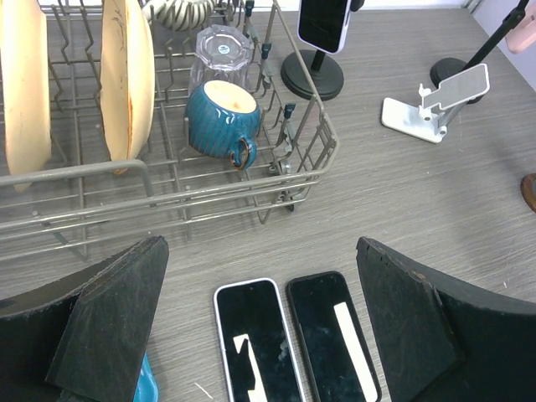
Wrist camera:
How far is it from the fingertips to the black phone at pixel (337,360), in metres? About 0.275 metres.
The distance from the gripper fingertips to the blue plate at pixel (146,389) is what, in metres? About 0.252 metres.
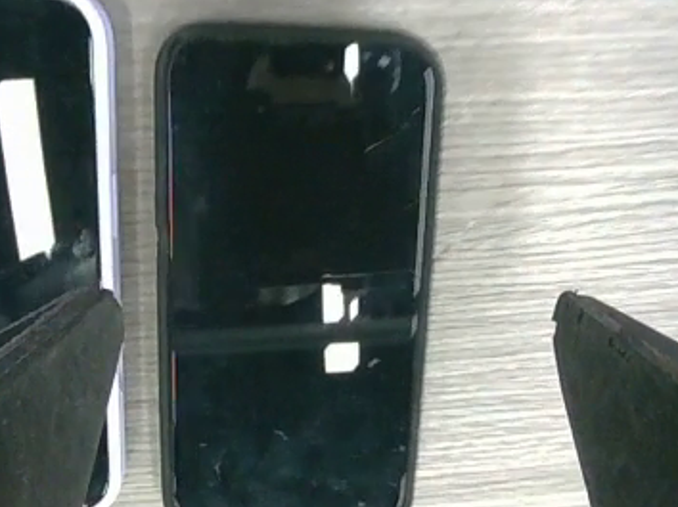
How far is it from the fingertips to the black phone at pixel (297,148), in metres? About 0.061 metres.
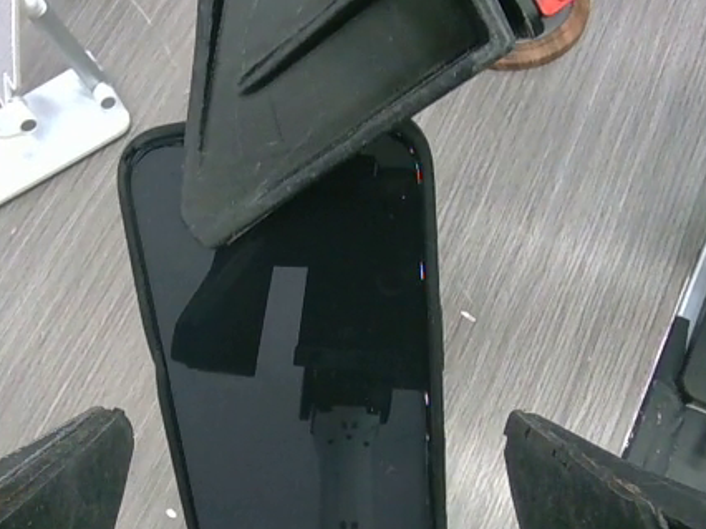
How far is it from the fingertips to the phone, in metres? About 0.027 metres.
